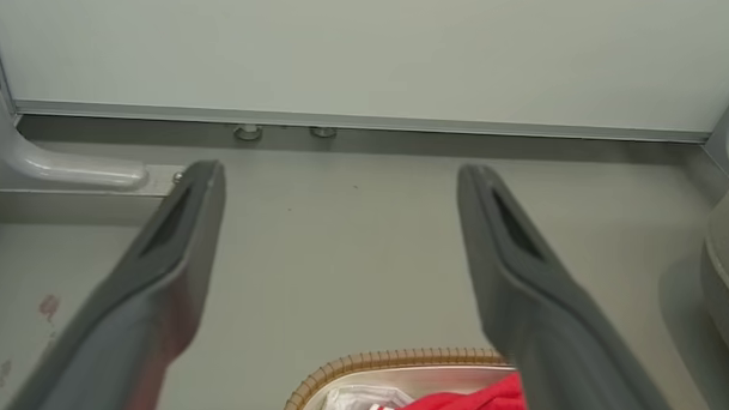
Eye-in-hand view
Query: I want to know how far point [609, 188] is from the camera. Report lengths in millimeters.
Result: 843 millimeters.
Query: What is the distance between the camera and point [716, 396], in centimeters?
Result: 63.4 centimeters.
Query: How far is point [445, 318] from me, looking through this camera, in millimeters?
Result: 648 millimeters.
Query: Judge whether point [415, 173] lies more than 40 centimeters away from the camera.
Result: Yes.
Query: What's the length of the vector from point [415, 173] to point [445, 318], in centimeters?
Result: 22.6 centimeters.
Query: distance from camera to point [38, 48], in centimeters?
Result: 60.9 centimeters.
